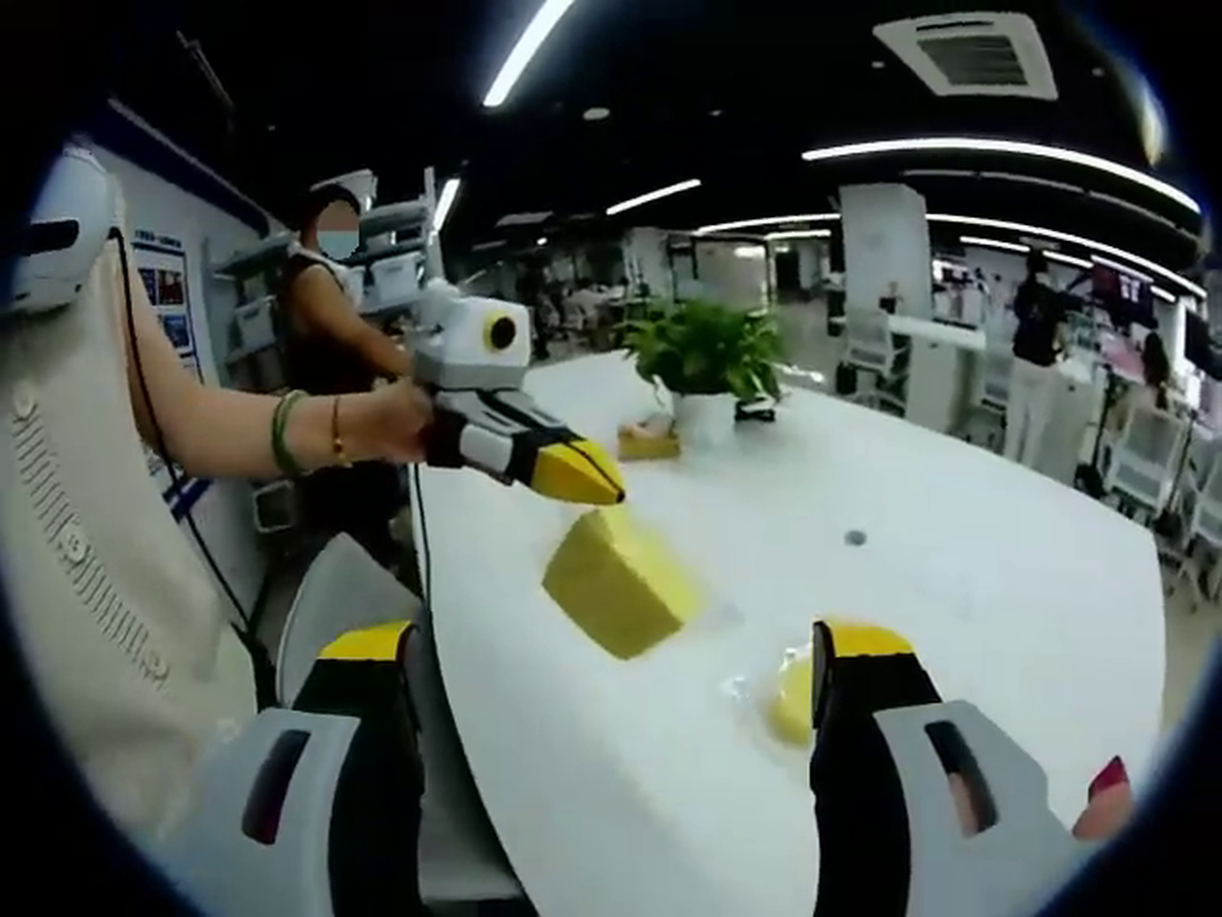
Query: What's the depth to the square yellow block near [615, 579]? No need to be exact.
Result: 23 cm
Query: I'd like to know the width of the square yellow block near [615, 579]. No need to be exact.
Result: 9 cm
